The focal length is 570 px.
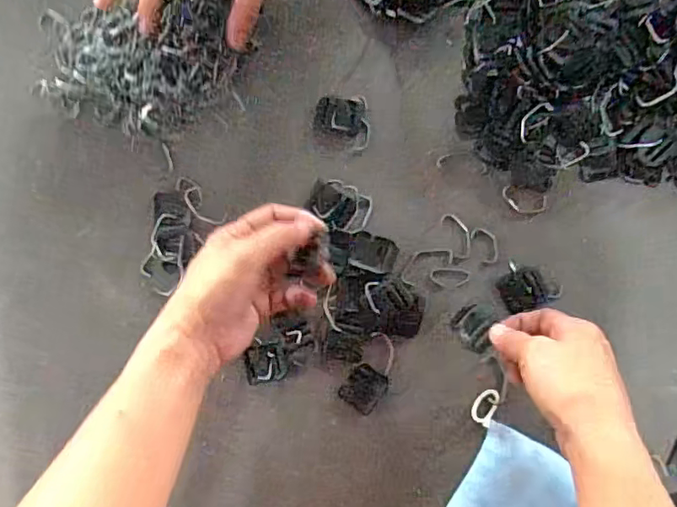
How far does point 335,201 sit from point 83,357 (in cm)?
23.3

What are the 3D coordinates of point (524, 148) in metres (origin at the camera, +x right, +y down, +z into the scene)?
(0.146, -0.083, 0.448)

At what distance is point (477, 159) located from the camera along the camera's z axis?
450 millimetres

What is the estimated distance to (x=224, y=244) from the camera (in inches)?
13.85

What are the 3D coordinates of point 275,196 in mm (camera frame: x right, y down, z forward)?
(-50, -45, 450)

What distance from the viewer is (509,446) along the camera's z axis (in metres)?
0.41

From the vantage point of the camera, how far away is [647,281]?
0.45m

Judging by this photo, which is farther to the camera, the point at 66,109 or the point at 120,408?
the point at 66,109

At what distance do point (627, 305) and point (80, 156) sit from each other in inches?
17.78

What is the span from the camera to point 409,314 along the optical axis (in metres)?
0.44

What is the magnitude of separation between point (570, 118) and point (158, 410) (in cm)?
36.4

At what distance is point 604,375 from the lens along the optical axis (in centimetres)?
32.0

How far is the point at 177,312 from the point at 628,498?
0.25 meters

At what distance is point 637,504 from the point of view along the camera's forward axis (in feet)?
0.92

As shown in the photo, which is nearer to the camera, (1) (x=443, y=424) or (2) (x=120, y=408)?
(2) (x=120, y=408)

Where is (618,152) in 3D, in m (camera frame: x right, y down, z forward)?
(0.219, -0.079, 0.447)

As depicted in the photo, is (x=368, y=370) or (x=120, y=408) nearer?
(x=120, y=408)

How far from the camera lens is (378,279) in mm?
442

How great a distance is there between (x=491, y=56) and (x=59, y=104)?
345 mm

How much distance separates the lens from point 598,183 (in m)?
0.45

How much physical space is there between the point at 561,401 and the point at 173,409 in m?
0.21
